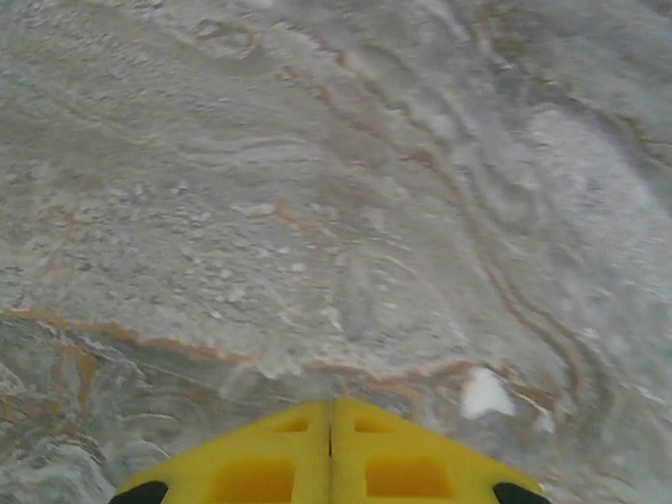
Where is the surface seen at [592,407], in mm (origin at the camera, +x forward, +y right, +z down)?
(207, 100, 60)

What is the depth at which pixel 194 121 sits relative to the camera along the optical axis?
174 mm

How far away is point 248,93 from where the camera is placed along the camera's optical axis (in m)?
0.183

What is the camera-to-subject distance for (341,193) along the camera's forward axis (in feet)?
0.617

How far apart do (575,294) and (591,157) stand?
6.6 centimetres

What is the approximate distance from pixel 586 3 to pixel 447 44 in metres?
0.094

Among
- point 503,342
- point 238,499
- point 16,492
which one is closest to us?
point 238,499

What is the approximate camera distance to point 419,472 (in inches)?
2.82

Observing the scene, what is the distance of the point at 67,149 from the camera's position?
15.8 cm

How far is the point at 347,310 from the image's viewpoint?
17.9 cm

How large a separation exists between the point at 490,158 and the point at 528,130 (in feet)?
0.089

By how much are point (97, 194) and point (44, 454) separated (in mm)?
75

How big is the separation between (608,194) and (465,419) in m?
0.124

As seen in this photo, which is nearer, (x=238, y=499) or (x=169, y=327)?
(x=238, y=499)

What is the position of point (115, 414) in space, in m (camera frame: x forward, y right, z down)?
(0.148, -0.063, 0.046)

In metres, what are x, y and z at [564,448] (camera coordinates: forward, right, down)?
(0.198, 0.085, 0.073)

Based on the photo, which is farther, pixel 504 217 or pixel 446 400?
pixel 504 217

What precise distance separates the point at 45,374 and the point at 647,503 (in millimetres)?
219

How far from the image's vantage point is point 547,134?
0.230 meters

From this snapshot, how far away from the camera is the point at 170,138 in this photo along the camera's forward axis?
0.170 meters

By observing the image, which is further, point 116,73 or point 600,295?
point 600,295

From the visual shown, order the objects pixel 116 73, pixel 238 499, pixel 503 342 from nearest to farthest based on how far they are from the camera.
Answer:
pixel 238 499, pixel 116 73, pixel 503 342

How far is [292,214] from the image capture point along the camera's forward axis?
180mm
